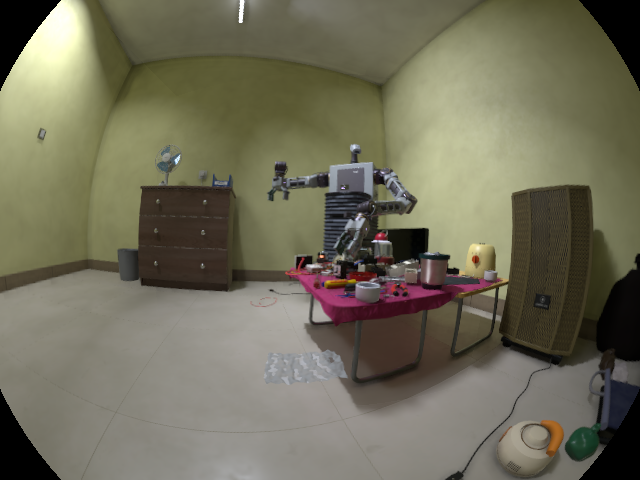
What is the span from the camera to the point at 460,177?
1.370 metres

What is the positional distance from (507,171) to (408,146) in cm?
117.3

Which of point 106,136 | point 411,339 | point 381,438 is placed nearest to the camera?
point 381,438

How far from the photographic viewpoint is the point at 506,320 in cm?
65.3

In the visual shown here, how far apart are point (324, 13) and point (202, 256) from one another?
8.115ft

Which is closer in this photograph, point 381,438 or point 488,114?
point 381,438

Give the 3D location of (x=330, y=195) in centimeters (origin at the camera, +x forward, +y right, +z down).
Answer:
(139.3, 7.0, -29.6)

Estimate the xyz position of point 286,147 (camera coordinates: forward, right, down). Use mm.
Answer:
(2001, -340, -938)

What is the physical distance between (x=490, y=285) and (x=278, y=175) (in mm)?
1305

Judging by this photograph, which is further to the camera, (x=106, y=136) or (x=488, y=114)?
(x=106, y=136)

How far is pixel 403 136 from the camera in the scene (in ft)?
6.648

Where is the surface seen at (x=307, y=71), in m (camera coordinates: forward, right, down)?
(2.025, -0.152, -2.055)

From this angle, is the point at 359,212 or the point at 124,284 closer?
the point at 359,212

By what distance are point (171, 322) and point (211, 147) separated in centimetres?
165.5

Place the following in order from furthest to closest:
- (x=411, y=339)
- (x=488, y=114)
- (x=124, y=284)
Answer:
(x=124, y=284), (x=488, y=114), (x=411, y=339)

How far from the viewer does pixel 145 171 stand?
155.4 cm

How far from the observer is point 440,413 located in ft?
1.221

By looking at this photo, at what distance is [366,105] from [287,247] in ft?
6.567

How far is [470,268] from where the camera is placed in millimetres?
837

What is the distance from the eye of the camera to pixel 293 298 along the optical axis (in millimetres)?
1499

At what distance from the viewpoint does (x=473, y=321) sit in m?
0.971

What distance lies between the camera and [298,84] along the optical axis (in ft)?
6.568

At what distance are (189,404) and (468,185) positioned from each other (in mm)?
1937
